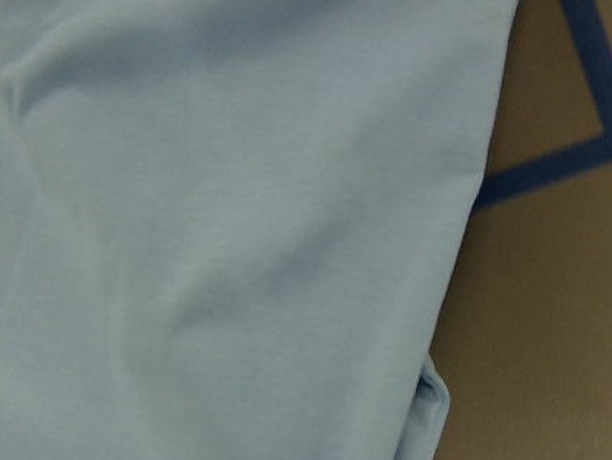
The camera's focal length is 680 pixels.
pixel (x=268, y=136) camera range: 220 mm
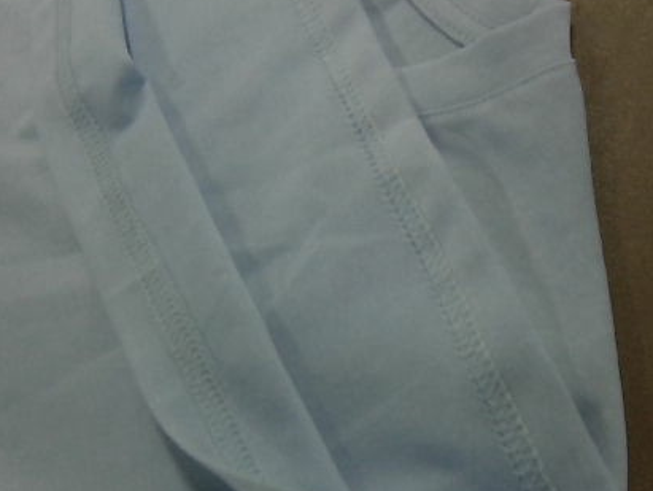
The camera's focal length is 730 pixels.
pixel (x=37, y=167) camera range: 256 mm
